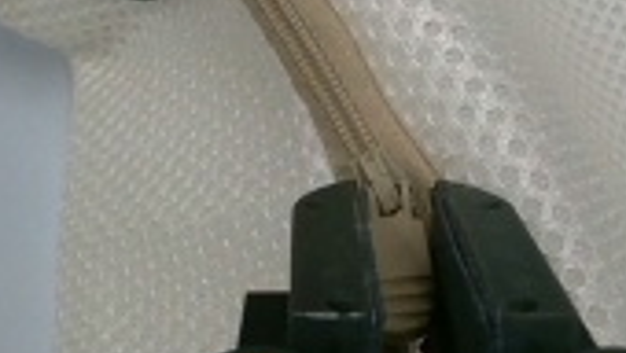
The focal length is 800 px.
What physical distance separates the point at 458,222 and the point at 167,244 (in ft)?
0.315

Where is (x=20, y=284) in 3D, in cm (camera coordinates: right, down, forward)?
(-6.6, 2.5, 18.0)

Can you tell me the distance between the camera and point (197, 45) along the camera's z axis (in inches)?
7.07

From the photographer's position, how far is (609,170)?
0.163 metres

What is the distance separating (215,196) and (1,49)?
0.073m

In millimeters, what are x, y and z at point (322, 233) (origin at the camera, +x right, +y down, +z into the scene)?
(1, 6, 88)

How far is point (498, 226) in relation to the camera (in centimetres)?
8.8

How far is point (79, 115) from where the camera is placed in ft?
0.627

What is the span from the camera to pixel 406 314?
0.299 feet

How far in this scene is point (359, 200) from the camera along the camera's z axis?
0.095 meters

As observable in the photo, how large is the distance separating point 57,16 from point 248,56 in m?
0.051

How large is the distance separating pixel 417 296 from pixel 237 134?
0.087 meters

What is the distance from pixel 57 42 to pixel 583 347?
0.157 metres

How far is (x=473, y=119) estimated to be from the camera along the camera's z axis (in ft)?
0.349

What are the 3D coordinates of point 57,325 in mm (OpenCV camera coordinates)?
(-56, 33, 177)

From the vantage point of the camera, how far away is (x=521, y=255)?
0.083 metres

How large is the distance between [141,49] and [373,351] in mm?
129

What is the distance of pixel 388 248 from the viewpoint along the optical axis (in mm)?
94
